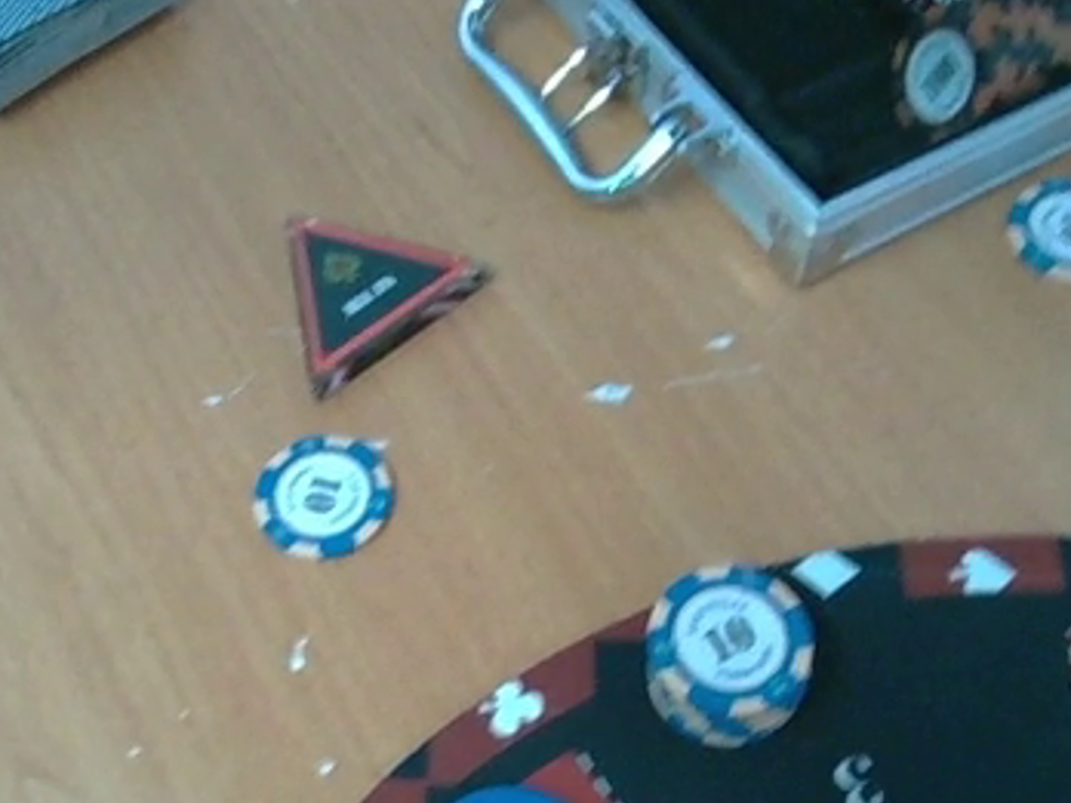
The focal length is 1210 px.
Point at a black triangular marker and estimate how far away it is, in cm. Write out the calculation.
Location: (377, 290)
Opposite edges: (298, 309), (481, 284)
Apparent span = √((481 - 298)² + (309 - 284)²) = 185 px
Actual span ≈ 5.8 cm
Depth = focal length × actual span / apparent span = 1210 × 5.8 / 185 = 37.9 cm
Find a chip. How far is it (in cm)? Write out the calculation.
Location: (321, 503)
Opposite edges: (276, 544), (374, 446)
Apparent span = √((374 - 276)² + (544 - 446)²) = 139 px
Actual span ≈ 4.1 cm
Depth = focal length × actual span / apparent span = 1210 × 4.1 / 139 = 35.7 cm
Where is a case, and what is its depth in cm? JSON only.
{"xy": [774, 4], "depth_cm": 41.3}
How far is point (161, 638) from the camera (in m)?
0.338
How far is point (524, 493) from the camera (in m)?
0.348
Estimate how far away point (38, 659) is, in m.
0.338
